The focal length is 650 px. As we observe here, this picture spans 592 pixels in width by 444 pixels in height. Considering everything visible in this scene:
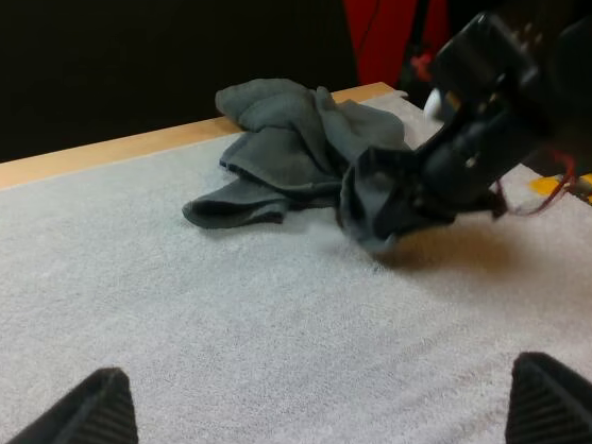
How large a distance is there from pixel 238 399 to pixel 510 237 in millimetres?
368

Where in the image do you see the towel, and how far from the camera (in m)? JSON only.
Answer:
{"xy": [293, 150], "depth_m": 0.757}

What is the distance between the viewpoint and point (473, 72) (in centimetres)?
50.2

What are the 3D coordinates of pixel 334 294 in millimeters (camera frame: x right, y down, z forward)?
(37, 70, 618)

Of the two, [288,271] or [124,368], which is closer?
[124,368]

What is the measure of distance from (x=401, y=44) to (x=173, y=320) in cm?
141.3

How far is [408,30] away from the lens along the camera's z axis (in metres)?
1.774

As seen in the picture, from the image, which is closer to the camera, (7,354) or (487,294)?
(7,354)

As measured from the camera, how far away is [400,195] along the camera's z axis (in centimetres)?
57.6

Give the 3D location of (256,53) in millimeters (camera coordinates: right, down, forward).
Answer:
(-89, -379, 1479)

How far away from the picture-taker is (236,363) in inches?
21.23

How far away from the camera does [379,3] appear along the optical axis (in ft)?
5.585

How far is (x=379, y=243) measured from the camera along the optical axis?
2.072 ft

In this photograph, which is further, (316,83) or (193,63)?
(316,83)

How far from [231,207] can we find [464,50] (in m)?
0.296

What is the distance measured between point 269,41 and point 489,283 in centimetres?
100.3

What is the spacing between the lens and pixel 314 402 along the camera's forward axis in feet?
1.682

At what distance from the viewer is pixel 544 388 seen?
88 millimetres
